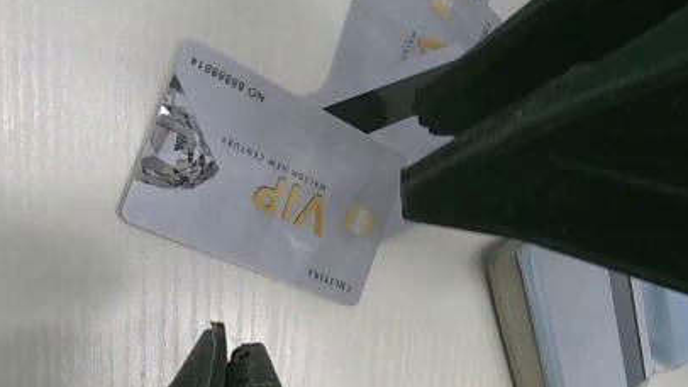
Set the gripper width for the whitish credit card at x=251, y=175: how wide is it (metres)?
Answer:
0.054 metres
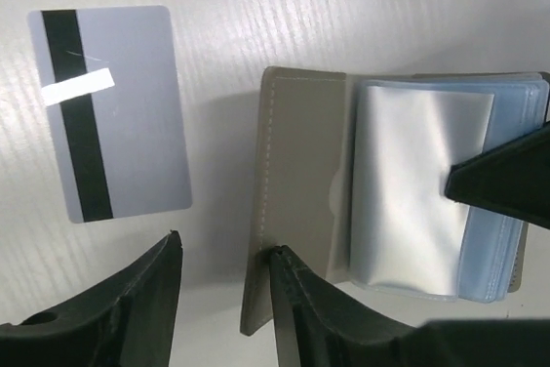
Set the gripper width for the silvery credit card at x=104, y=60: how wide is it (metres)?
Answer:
0.054 metres
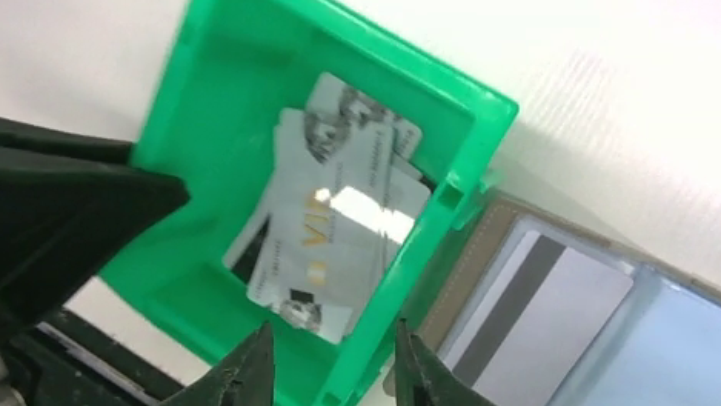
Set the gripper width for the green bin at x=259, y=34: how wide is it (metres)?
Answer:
0.118 metres
